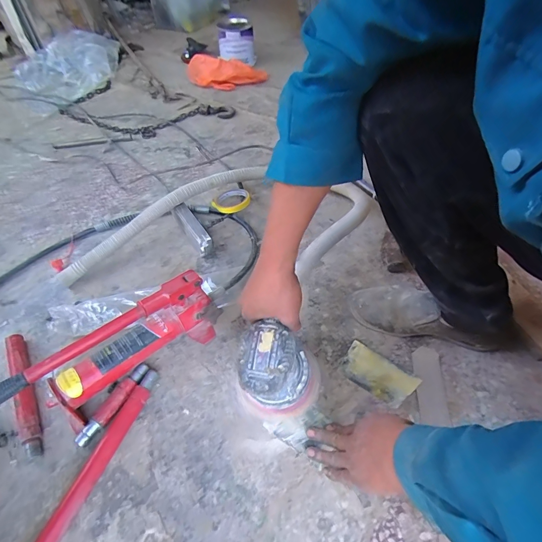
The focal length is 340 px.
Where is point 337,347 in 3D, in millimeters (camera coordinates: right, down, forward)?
(127, 145, 650)

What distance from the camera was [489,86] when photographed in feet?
0.75

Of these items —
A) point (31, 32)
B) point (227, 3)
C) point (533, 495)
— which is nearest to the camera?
point (533, 495)

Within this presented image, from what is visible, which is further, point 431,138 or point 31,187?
point 31,187

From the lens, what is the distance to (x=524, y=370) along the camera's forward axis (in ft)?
2.02

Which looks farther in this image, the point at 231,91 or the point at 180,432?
the point at 231,91

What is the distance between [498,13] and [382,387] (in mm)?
539

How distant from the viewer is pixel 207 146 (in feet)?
3.60

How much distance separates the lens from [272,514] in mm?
492

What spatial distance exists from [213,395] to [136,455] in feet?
0.48

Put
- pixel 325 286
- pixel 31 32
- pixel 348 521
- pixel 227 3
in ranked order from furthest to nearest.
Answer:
pixel 227 3 → pixel 31 32 → pixel 325 286 → pixel 348 521

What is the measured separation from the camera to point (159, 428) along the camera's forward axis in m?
0.57

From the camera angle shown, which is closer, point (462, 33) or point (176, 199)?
point (462, 33)

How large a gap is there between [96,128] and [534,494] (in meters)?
1.41

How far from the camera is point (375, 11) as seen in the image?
284 mm

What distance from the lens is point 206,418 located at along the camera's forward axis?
0.58m

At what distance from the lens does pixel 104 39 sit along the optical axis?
1.40 metres

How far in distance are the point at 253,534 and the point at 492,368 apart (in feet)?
1.59

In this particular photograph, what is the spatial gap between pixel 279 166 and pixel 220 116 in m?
0.90

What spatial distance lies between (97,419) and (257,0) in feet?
8.04

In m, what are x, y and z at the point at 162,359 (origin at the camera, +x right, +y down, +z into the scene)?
(-0.204, 0.165, 0.642)

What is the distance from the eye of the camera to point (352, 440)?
47.4 centimetres

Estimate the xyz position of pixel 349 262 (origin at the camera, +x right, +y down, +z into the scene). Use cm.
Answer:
(18.0, -1.9, 78.3)
